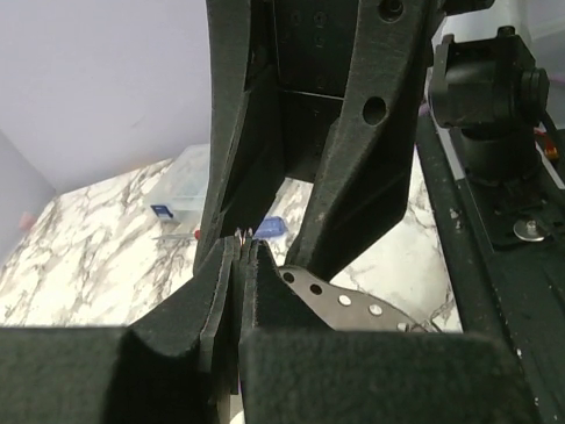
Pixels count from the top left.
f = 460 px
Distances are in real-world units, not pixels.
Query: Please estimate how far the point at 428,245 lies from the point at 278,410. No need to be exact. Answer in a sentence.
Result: The real-world distance between the point at 428,245 and the point at 278,410 is approximately 434mm.
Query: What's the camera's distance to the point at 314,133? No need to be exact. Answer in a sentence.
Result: Measured from the camera, the point at 314,133 is 199mm away.
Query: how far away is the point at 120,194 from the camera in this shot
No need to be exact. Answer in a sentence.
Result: In this image, the depth of the point at 120,194 is roughly 793mm.
